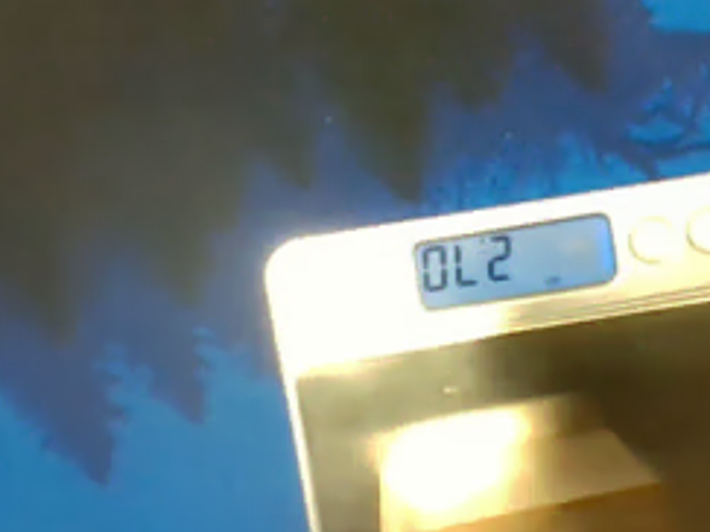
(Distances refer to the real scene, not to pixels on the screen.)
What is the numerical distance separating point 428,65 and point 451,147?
0.018 metres

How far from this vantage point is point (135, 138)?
29.0 centimetres

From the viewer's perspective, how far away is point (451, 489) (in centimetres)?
24.9

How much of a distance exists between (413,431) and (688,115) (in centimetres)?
9.1

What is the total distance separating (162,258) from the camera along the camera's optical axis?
0.954 ft

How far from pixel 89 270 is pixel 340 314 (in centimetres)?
5.6

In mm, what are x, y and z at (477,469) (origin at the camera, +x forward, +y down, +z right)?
(259, 40, 24)

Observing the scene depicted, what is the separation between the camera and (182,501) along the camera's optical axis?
0.961ft

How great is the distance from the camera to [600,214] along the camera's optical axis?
281 mm

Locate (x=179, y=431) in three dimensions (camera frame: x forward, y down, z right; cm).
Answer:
(29.2, 3.6, -3.9)

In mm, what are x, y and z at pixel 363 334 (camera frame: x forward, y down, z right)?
(282, 15, 2)

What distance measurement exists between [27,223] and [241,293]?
0.158ft

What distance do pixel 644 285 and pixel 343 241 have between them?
65 mm

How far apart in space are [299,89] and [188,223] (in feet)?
0.124

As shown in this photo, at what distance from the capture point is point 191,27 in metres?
0.289

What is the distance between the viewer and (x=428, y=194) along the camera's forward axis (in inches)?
11.39

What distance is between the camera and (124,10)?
28.9 centimetres

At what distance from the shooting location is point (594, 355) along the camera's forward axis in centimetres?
28.0
